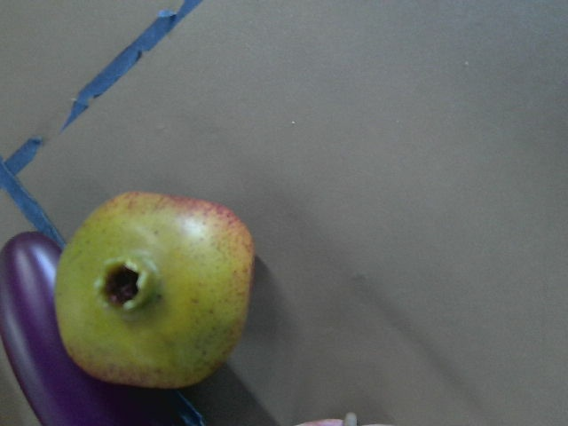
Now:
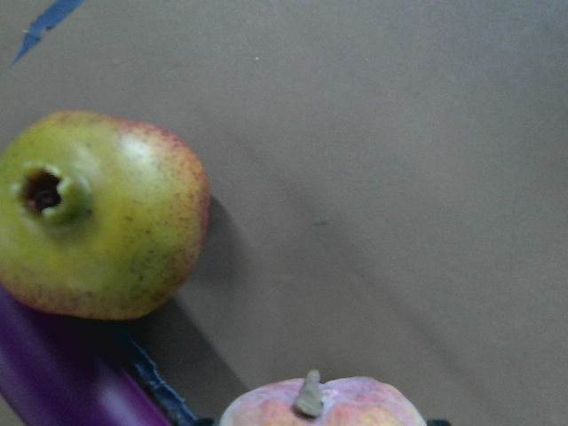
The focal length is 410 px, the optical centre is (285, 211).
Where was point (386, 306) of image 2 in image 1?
[424, 358]
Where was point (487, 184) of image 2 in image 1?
[518, 239]
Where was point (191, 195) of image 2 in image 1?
[245, 270]
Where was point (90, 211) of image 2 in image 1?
[160, 296]
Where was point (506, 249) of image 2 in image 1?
[538, 302]
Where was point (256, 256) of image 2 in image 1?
[296, 311]
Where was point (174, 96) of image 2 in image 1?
[215, 159]
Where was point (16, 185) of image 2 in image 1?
[99, 281]
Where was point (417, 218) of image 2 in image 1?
[451, 273]
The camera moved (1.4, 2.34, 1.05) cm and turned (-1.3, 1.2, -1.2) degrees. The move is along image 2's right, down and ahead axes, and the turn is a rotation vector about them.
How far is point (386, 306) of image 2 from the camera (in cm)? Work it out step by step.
In image 1: (424, 358)
Lens distortion: small
Without the rotation = (424, 358) rotated by (1.3, -1.2, 1.2) degrees = (410, 349)
Parallax in y = 349 - 306 = 43 px
Pixels from centre = 349 - 211 = 138 px
Depth = (focal length × move down - pixels from centre × move ahead) / parallax = (410 × 2.34 - 138 × 1.05) / 43 = (959.4 - 144.9) / 43 = 814.5 / 43 = 18.9 cm
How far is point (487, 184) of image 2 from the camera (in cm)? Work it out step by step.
In image 1: (518, 239)
Lens distortion: small
Without the rotation = (518, 239) rotated by (1.3, -1.2, 1.2) degrees = (506, 234)
Parallax in y = 234 - 184 = 50 px
Pixels from centre = 234 - 211 = 23 px
Depth = (focal length × move down - pixels from centre × move ahead) / parallax = (410 × 2.34 - 23 × 1.05) / 50 = (959.4 - 24.15) / 50 = 935.25 / 50 = 18.7 cm
